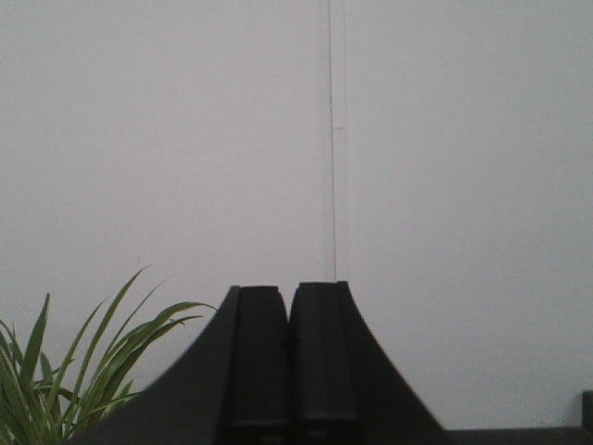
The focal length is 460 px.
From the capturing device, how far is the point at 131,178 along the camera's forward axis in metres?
0.839

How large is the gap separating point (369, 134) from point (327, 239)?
0.209 m

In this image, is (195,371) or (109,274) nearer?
(195,371)

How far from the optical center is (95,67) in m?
0.837

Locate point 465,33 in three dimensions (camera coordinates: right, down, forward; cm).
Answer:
(33.0, -31.5, 84.6)

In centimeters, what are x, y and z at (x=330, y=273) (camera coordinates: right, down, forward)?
(8.1, 13.0, 84.7)

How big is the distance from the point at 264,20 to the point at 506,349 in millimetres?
755

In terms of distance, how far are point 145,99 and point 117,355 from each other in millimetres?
470

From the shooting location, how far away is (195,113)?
33.03 inches

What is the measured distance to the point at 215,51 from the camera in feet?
2.760

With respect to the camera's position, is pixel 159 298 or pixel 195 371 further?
pixel 159 298

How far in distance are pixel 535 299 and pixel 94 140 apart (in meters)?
0.861

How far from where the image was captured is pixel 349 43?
0.845 m

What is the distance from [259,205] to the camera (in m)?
0.842

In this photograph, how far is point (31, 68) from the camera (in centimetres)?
83.7

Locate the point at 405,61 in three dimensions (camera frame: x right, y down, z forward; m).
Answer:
(0.219, -0.264, 0.845)

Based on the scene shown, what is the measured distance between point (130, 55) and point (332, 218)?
0.477m

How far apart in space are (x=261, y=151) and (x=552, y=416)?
735mm

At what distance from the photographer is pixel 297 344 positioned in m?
0.091

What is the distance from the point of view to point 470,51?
33.29 inches
